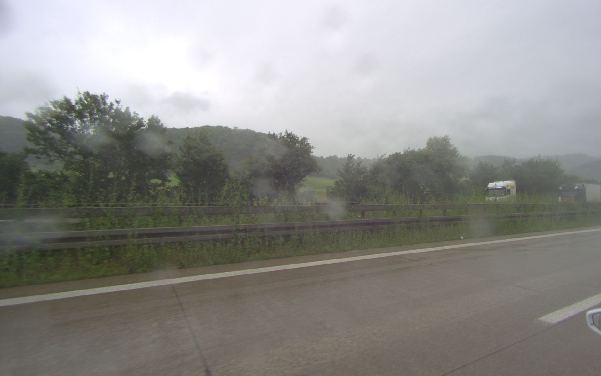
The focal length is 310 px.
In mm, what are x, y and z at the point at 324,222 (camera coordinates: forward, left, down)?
(8437, -602, 843)

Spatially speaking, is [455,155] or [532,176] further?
[532,176]

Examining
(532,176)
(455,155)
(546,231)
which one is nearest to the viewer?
(546,231)

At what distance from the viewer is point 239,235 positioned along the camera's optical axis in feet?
24.6

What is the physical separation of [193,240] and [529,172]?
76.3m

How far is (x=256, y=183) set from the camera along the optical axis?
107ft

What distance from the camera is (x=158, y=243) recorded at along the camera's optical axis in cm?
634

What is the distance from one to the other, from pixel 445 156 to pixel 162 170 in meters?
42.4

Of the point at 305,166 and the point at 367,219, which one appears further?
the point at 305,166

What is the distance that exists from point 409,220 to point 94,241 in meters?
8.57

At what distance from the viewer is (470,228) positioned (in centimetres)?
1109

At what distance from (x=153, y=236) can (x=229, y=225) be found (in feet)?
5.15

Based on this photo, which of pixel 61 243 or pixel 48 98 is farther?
pixel 48 98

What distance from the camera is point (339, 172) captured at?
3886 cm

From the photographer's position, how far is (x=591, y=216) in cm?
1714

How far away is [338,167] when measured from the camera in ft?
138

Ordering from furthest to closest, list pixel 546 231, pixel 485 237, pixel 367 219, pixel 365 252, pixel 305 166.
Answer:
pixel 305 166
pixel 546 231
pixel 485 237
pixel 367 219
pixel 365 252

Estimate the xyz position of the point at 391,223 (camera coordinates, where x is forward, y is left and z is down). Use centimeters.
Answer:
(949, -274, 99)

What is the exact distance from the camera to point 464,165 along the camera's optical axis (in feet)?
172

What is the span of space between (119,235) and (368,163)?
141 feet

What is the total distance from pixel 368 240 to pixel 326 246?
1463 mm

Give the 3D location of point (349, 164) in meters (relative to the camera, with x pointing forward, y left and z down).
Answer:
(38.91, -5.93, -3.08)

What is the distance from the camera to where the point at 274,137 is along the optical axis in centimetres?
3456
